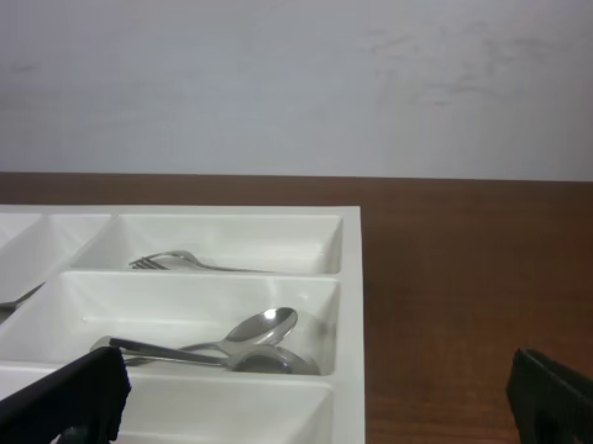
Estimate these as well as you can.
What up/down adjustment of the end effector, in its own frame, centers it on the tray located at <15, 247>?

down 11.7 centimeters

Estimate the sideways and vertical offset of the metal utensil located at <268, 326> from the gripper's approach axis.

left 3.6 centimeters, down 13.9 centimeters

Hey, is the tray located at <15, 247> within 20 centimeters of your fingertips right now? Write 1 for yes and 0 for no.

0

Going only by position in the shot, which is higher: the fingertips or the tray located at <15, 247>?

the tray located at <15, 247>

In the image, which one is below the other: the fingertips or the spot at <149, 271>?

the fingertips

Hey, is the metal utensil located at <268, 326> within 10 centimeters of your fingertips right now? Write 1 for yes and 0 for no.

0

